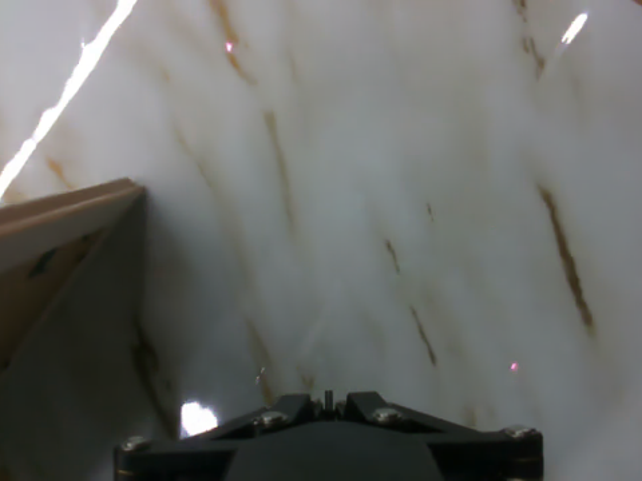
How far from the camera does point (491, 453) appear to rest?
0.380 feet

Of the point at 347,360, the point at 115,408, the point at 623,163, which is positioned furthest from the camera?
the point at 115,408

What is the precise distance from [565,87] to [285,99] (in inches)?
6.65

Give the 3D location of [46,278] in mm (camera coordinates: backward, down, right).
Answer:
(-352, 22, -157)

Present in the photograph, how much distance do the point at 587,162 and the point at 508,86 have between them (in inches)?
2.52

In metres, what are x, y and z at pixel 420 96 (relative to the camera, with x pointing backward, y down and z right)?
(-0.367, -0.088, 0.061)

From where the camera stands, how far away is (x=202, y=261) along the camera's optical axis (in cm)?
40.1

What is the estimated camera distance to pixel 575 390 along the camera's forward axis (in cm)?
35.2

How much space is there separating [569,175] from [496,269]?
6.9cm

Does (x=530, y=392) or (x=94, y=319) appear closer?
(x=530, y=392)

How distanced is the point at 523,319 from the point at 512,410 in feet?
0.180

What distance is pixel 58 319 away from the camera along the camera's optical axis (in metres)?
0.424

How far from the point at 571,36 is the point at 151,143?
0.270 metres

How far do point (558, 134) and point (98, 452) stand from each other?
1.196 ft

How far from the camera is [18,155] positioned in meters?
0.428

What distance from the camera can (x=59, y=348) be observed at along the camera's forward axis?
425 millimetres

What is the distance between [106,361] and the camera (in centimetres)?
41.8

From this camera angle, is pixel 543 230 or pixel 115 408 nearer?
pixel 543 230

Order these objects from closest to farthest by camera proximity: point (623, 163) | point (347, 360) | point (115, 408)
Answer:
point (623, 163) < point (347, 360) < point (115, 408)

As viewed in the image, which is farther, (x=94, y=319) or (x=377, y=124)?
(x=94, y=319)

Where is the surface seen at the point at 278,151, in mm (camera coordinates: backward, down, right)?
(-387, -57, -27)

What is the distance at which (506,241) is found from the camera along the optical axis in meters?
0.358

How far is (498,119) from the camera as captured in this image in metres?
0.357
